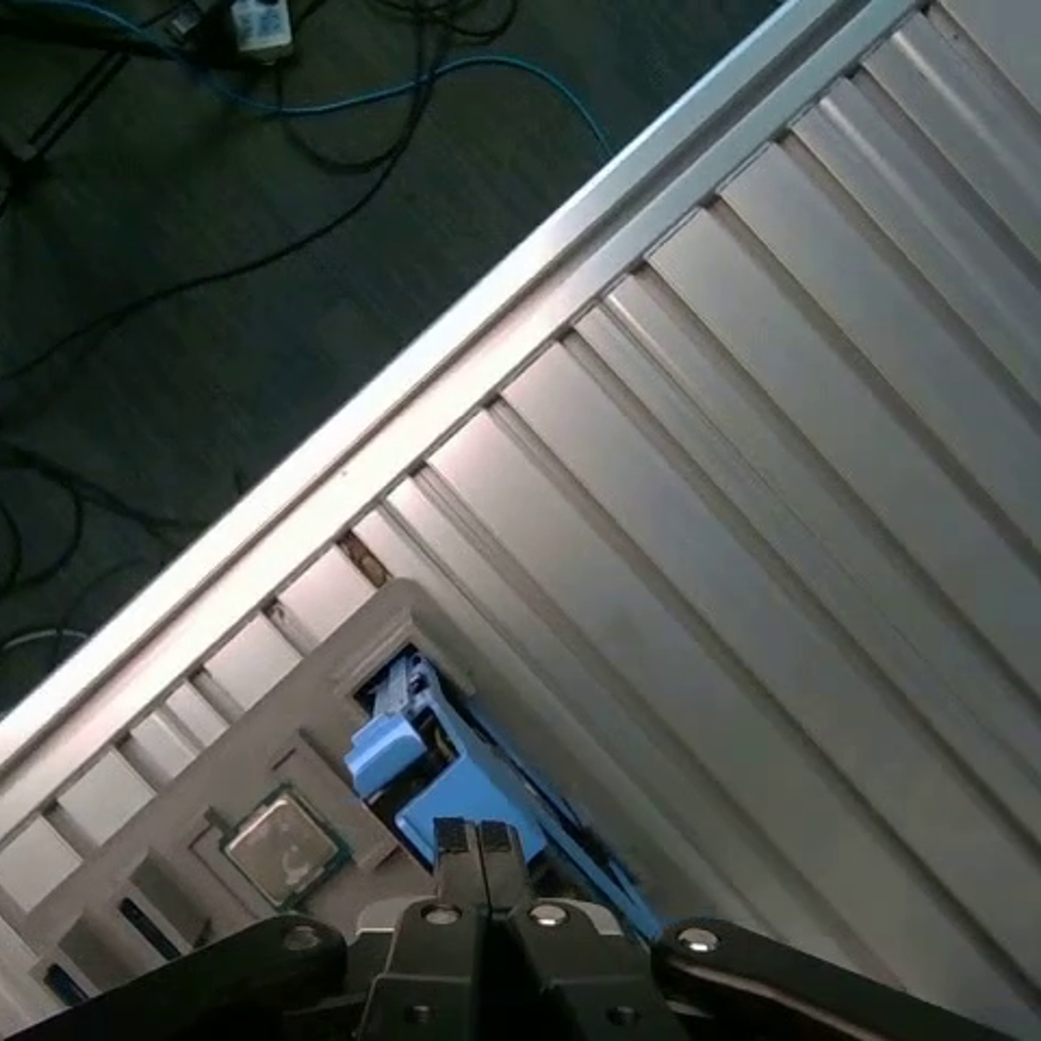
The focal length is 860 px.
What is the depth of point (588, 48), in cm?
117.0
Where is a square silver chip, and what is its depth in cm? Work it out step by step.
Position in the image: (283, 851)
Opposite edges: (250, 815), (314, 883)
Size in the image = sqrt((314 - 250)^2 + (883 - 815)^2) = 93 px
Physical size ≈ 3.6 cm
Depth = focal length * physical size / size in the image = 860 * 3.6 / 93 = 33.3 cm
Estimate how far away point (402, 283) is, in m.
1.161
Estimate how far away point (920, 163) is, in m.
0.345
